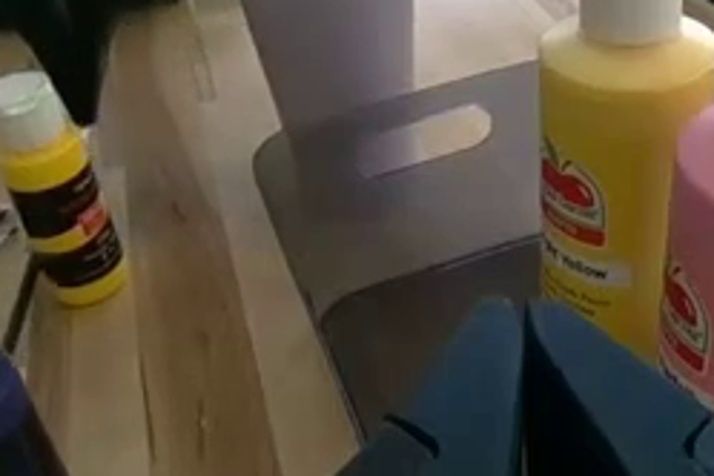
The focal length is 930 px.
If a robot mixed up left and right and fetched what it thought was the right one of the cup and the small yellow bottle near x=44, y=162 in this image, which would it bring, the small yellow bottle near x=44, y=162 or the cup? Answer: The small yellow bottle
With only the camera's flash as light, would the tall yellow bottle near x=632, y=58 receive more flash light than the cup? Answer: Yes
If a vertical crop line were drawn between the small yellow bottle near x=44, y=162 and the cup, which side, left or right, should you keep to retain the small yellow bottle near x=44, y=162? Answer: Left
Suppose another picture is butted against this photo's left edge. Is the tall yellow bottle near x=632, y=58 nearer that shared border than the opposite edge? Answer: No
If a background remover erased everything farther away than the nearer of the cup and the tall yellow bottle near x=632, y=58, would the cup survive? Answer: No
